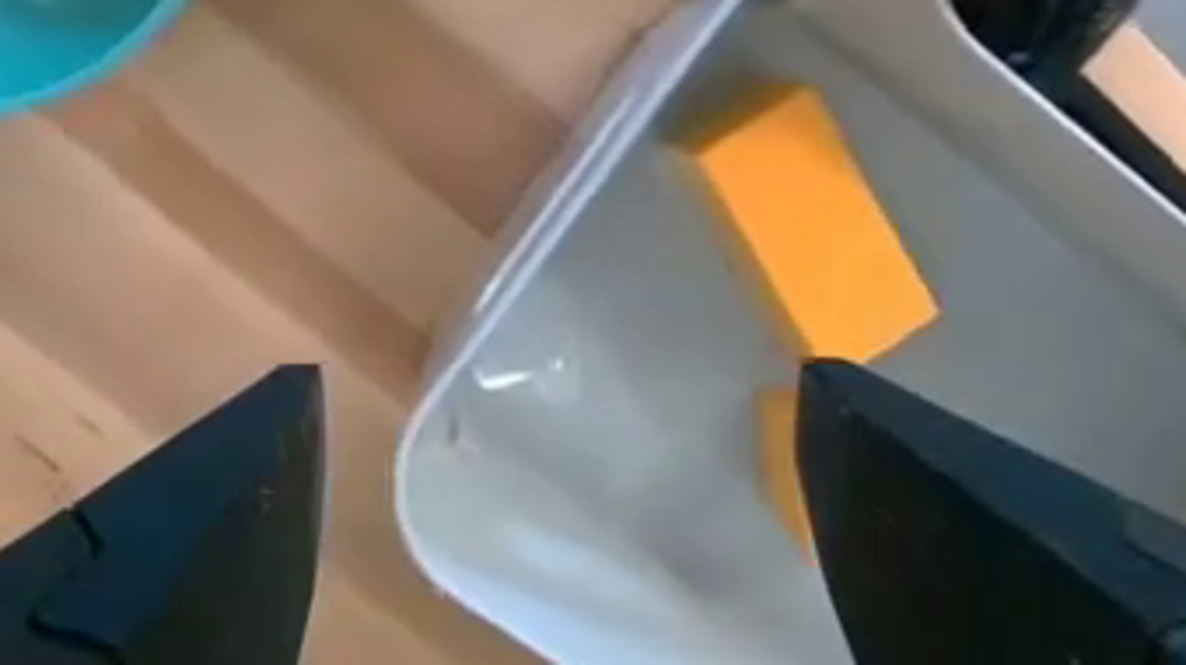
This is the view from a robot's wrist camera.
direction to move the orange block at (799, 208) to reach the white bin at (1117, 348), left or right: right
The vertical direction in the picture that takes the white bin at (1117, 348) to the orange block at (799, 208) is up.
